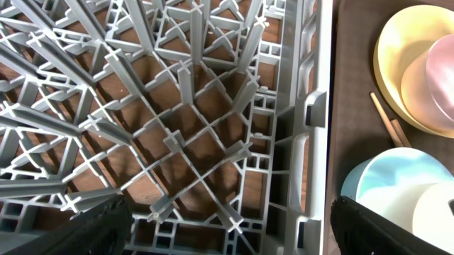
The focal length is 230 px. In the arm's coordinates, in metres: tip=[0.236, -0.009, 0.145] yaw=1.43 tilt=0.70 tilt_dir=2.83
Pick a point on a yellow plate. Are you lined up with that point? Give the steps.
Yellow plate: pixel (421, 23)
Where the gripper would land if lowered vertically: (206, 193)
Offset right in the image: about 0.285 m
Offset up in the image: about 0.227 m
Image right, in the arm's axes = (cos(yaw), sin(yaw)) = (cos(1.43), sin(1.43)) = (0.140, 0.990)
Image up, in the arm's axes = (-sin(yaw), cos(yaw)) = (-0.990, 0.140)
Move = offset right * image right + offset up * image up = 0.285 * (0.140, 0.990) + 0.227 * (-0.990, 0.140) = (-0.185, 0.314) m
Target = tip + move = (0.236, -0.009) + (-0.185, 0.314) = (0.051, 0.305) m
Distance to move = sqrt((-0.185)^2 + 0.314^2) = 0.364 m
Lined up (within 0.02 m)? 0.364 >= 0.02, so no
